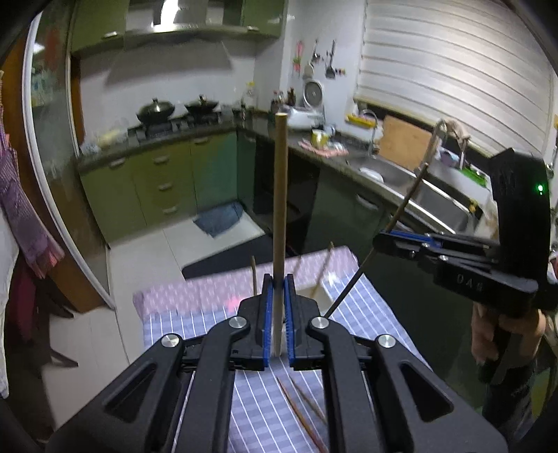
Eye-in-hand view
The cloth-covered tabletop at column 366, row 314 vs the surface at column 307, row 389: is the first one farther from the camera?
yes
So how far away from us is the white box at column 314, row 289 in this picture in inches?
13.7 in
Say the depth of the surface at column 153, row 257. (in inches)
57.4 in
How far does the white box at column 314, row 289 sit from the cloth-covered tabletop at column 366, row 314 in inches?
9.1 in
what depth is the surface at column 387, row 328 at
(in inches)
17.2 in
